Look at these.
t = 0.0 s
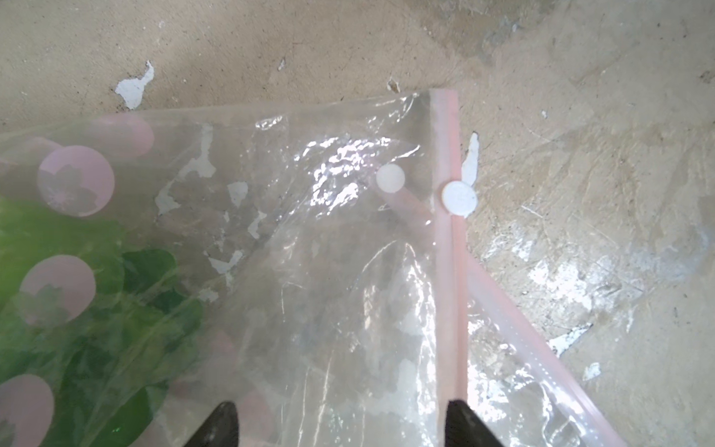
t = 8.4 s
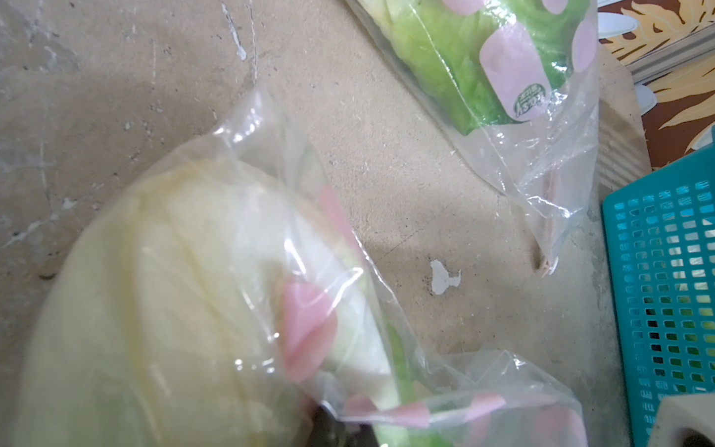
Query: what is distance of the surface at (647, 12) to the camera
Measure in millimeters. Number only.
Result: 533
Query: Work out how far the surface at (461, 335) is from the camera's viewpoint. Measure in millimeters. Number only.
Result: 218
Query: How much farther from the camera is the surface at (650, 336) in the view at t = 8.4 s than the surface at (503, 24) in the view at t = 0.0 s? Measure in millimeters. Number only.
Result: 138
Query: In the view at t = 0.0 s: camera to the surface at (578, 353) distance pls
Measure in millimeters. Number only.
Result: 182
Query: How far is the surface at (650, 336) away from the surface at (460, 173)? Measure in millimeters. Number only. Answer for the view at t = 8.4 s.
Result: 265
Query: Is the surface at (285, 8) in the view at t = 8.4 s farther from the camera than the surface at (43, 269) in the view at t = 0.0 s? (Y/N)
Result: Y
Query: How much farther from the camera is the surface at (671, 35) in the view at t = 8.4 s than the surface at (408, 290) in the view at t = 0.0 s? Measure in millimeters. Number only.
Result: 392
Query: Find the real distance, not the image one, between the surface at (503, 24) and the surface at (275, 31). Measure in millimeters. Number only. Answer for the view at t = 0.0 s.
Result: 134
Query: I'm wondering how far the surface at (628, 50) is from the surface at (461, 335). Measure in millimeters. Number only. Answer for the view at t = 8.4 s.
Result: 667
